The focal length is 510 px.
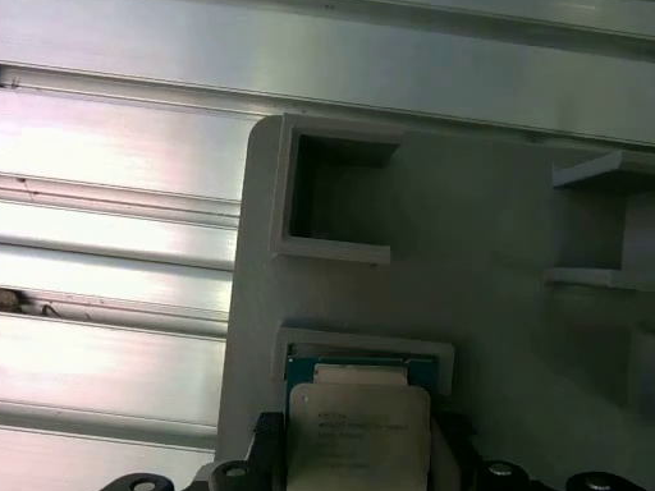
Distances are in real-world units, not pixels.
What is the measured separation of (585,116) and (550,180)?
0.098 feet

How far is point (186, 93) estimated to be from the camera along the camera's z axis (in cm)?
18.1

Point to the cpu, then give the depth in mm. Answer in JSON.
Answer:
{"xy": [357, 448], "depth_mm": 152}

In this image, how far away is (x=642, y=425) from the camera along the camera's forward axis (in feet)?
0.583

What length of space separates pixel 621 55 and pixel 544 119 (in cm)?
3.9

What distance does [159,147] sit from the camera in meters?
0.180

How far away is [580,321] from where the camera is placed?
17.7 cm

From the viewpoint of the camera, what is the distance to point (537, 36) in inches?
7.26

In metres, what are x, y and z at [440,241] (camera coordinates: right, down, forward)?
(0.039, -0.002, 0.176)

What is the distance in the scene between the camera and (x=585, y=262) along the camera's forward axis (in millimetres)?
177

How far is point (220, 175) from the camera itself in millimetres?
180

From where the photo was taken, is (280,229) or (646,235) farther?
(646,235)

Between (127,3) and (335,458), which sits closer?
(335,458)

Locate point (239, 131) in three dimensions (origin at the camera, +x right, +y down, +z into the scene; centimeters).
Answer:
(-3.1, -4.1, 18.0)

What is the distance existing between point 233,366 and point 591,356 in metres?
0.125

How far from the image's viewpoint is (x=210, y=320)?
0.181 m

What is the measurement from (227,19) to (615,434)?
0.662ft
